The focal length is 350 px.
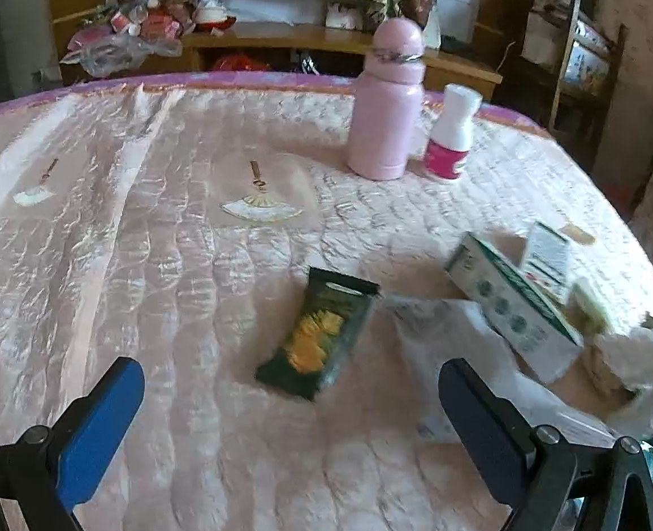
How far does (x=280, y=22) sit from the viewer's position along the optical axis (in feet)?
4.17

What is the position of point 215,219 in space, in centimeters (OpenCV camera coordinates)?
(-9.5, -4.0, 28.5)

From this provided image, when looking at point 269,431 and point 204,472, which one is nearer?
point 204,472

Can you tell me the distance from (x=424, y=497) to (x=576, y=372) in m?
0.17

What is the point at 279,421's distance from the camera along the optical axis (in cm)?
18.1

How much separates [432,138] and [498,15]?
156.8 centimetres

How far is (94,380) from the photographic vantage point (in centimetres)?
17.2

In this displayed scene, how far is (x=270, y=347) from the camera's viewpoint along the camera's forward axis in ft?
0.70

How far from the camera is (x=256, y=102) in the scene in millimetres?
473

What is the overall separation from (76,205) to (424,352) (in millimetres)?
334

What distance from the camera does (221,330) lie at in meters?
0.21

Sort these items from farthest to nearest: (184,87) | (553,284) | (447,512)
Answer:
(184,87), (553,284), (447,512)

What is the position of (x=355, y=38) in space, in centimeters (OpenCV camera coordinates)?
(14.5, -92.4, 120.1)

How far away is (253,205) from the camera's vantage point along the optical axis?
0.30m

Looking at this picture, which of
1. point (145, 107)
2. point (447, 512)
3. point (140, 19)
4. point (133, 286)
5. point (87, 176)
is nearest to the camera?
point (447, 512)

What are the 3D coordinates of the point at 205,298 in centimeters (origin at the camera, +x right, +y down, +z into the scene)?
(-8.4, 2.3, 23.0)

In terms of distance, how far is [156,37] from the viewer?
954 millimetres

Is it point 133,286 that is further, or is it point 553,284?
point 553,284

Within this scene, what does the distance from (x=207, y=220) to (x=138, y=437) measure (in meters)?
0.19

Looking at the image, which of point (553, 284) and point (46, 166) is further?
point (46, 166)

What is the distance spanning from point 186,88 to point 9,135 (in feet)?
1.12

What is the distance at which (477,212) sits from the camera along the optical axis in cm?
34.7

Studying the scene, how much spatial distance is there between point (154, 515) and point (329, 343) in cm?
14.1
